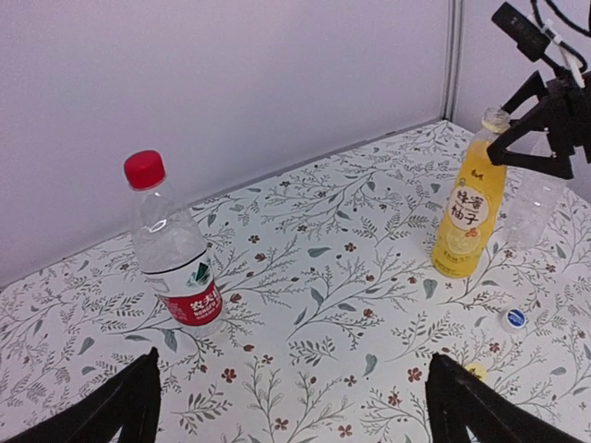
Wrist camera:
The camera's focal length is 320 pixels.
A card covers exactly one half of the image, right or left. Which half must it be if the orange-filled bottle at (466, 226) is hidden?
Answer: right
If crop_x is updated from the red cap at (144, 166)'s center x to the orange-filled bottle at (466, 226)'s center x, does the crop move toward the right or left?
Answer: right
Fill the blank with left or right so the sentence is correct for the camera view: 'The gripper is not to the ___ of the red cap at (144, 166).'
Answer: left
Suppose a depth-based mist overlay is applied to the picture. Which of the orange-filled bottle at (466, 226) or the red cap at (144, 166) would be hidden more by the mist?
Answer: the orange-filled bottle
